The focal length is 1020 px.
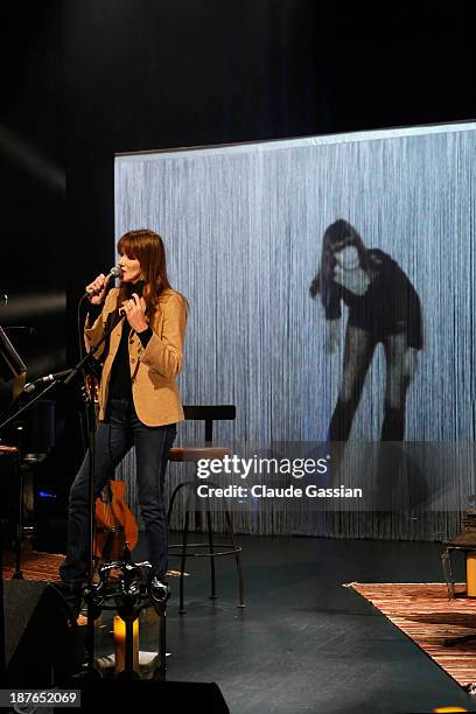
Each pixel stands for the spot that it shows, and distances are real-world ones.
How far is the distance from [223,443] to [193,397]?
38 centimetres

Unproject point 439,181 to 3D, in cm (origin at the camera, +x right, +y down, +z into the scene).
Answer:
(127, -111, 640)

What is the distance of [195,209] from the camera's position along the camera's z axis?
697cm

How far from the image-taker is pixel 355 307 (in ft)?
21.7

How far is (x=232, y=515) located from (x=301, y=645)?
3.15 metres

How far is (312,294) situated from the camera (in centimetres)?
670

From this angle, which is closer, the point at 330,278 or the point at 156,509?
the point at 156,509

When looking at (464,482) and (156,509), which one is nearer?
(156,509)

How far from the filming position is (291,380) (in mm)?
6703

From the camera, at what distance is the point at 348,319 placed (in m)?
6.61

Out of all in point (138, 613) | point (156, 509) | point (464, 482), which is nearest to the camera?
point (138, 613)

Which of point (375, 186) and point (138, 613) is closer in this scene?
point (138, 613)

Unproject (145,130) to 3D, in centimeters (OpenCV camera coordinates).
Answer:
(-64, -157, 704)

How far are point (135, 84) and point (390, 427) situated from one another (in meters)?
2.94

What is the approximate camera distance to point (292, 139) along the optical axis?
668 cm

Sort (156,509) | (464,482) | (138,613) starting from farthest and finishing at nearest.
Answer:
(464,482) > (156,509) > (138,613)

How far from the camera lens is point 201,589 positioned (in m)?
4.89

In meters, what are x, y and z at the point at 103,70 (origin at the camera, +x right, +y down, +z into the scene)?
(-0.95, -2.02, 7.15)

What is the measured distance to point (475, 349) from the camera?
6281 millimetres

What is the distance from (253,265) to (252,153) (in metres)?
0.77

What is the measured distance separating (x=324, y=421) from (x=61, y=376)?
3.85 metres

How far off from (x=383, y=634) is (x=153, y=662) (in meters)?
1.18

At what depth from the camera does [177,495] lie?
7.02m
